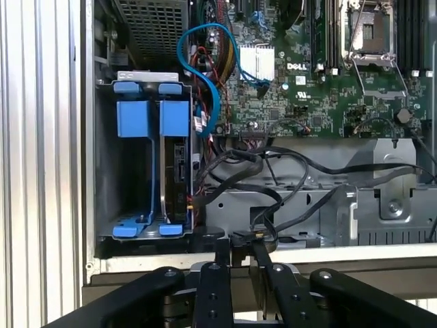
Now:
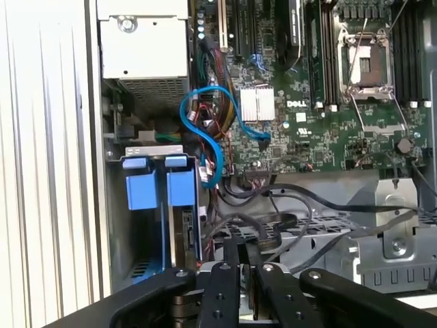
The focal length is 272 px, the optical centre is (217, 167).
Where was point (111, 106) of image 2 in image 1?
[105, 32]
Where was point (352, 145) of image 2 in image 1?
[351, 112]
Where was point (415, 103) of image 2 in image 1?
[417, 72]
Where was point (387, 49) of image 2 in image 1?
[391, 17]
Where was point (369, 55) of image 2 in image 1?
[372, 22]
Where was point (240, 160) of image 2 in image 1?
[237, 120]
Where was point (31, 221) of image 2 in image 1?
[17, 172]
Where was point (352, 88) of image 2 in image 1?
[354, 54]
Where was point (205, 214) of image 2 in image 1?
[198, 161]
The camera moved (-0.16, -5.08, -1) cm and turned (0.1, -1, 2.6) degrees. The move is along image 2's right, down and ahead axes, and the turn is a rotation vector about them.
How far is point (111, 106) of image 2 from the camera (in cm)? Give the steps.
In image 1: (105, 32)
Lens distortion: small
Corrected for the turn = (105, 32) rotated by (-0.1, 1, -2.6) degrees = (105, 39)
Disparity in y = 39 − 106 = -67 px
Pixels from centre = 39 − 167 = -128 px
Depth = (focal length × move down − pixels from centre × move ahead) / disparity = (272 × (-5.08) − (-128) × (-1)) / (-67) = (-1381.76 − 128) / (-67) = -1509.76 / (-67) = 22.5 cm
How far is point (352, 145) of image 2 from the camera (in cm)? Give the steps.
In image 1: (351, 112)
Lens distortion: small
Corrected for the turn = (351, 112) rotated by (-0.1, 1, -2.6) degrees = (354, 106)
Disparity in y = 106 − 145 = -39 px
Pixels from centre = 106 − 167 = -61 px
Depth = (focal length × move down − pixels from centre × move ahead) / disparity = (272 × (-5.08) − (-61) × (-1)) / (-39) = (-1381.76 − 61) / (-39) = -1442.76 / (-39) = 37.0 cm
